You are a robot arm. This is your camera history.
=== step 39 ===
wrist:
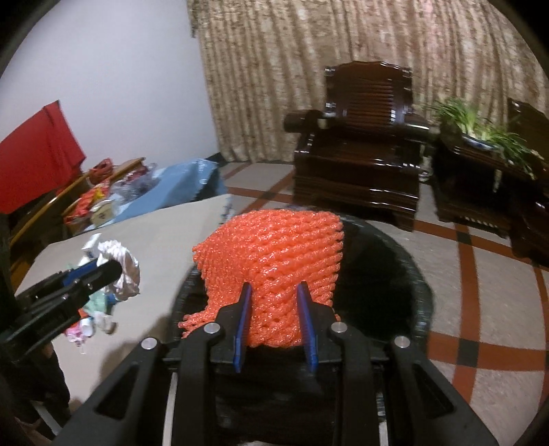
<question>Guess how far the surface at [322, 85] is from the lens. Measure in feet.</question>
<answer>4.9 ft.</answer>
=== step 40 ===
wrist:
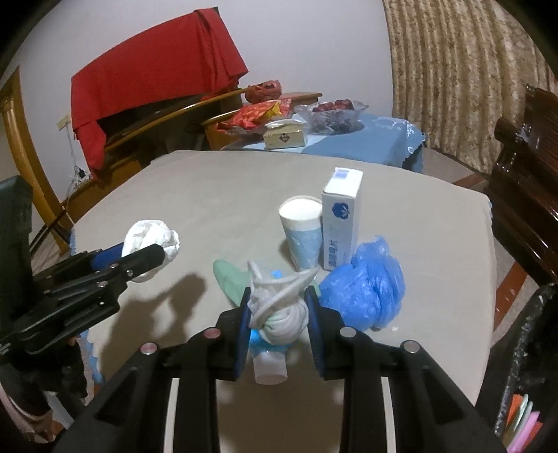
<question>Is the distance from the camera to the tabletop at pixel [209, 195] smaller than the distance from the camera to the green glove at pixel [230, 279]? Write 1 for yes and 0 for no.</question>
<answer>0</answer>
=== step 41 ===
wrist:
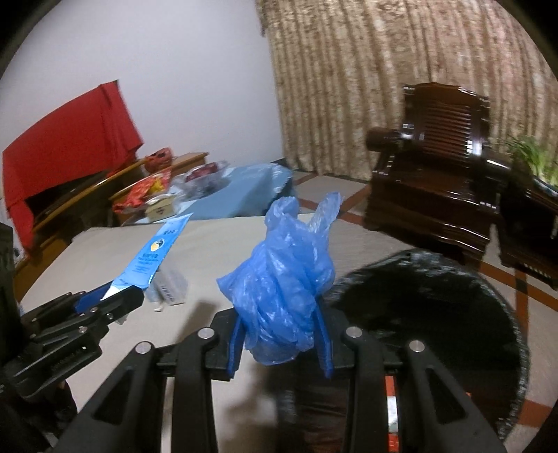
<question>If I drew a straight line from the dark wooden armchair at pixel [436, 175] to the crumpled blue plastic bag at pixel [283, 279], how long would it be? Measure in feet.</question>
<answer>4.9 ft.</answer>
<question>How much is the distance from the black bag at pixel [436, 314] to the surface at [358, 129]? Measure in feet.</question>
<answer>6.5 ft.</answer>
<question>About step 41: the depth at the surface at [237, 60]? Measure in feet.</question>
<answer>5.6 ft.</answer>
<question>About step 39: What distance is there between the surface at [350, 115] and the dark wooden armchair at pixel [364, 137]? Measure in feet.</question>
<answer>0.7 ft.</answer>
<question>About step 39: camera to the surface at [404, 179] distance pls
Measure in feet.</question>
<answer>3.0 ft.</answer>
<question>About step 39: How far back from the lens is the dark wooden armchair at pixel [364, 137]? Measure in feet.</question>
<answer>4.5 ft.</answer>
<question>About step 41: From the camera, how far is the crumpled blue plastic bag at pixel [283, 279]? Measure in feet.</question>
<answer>0.3 ft.</answer>
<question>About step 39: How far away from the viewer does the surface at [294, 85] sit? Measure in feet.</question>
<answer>5.4 ft.</answer>
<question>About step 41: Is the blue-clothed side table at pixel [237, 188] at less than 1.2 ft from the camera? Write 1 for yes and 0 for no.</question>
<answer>0</answer>
